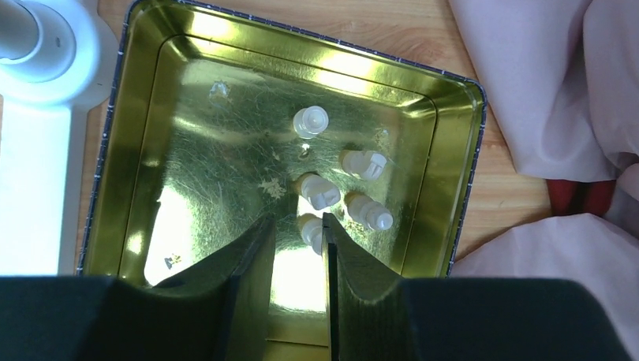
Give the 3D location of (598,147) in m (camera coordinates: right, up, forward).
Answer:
(0.168, 0.020, 0.207)

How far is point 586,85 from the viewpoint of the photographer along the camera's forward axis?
201mm

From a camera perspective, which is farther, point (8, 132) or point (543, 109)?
point (543, 109)

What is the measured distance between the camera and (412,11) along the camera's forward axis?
212mm

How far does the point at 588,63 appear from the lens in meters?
0.175

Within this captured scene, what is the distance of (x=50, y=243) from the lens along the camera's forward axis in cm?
16.8

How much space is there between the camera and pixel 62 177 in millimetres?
166

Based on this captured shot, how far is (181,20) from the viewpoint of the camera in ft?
0.519

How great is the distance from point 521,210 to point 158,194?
238 millimetres

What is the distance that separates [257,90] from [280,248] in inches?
3.78

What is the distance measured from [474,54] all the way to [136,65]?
0.188 meters

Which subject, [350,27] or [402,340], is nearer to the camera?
[402,340]

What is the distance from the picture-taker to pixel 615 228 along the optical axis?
0.212 meters

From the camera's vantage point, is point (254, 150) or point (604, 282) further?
point (604, 282)

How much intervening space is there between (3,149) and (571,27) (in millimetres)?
304

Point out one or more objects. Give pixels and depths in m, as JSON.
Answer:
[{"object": "tin", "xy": [138, 148], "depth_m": 0.178}]

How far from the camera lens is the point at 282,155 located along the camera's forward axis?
20.3 centimetres

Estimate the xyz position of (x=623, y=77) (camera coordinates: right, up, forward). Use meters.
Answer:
(0.141, 0.048, 0.158)
